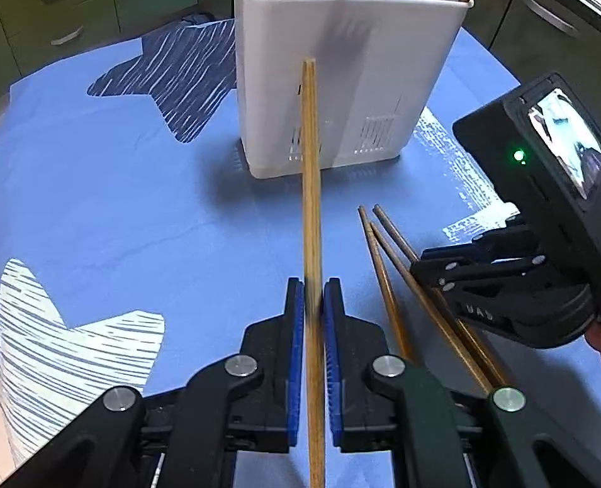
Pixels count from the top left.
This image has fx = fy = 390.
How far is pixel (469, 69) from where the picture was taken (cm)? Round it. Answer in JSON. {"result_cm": 41}
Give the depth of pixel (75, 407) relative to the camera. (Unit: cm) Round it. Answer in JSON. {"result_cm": 21}
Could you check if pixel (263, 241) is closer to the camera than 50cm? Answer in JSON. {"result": true}
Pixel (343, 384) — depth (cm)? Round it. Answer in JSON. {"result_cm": 8}
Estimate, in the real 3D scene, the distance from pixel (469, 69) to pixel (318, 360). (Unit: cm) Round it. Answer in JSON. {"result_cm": 43}
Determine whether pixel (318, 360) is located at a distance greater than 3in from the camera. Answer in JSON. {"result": true}
